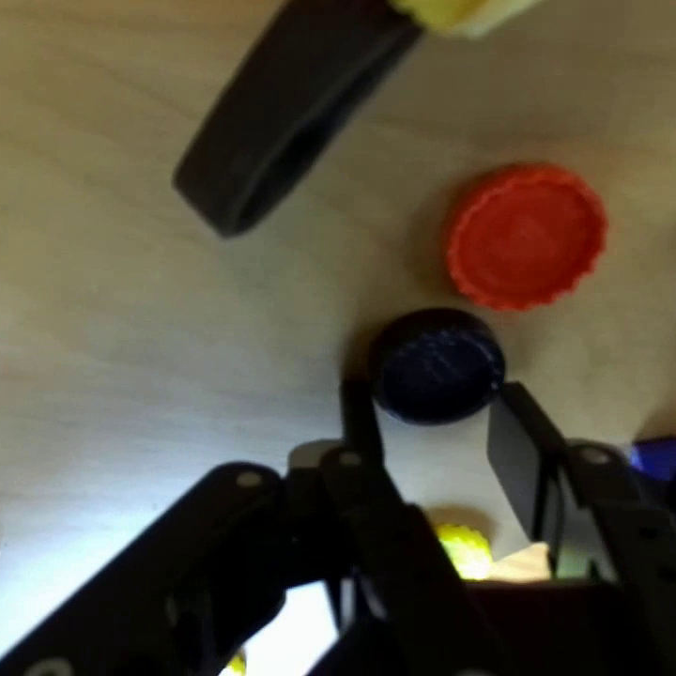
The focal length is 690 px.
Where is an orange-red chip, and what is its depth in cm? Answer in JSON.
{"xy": [526, 237], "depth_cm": 13.9}
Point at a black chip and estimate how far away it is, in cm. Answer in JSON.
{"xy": [437, 369], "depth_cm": 15.7}
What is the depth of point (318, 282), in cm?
14.8
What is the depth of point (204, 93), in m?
0.12
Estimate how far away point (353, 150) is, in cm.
13.0
